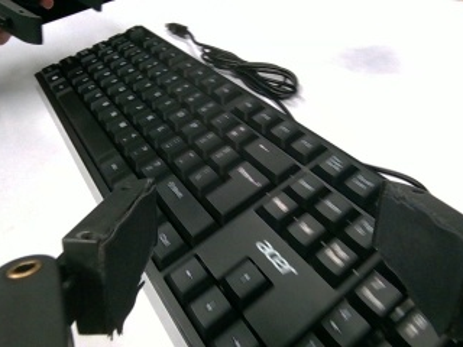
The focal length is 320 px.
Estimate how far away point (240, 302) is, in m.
0.137
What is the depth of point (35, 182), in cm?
23.5
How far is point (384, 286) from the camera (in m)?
0.131
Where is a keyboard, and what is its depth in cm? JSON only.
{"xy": [269, 275], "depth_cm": 14.5}
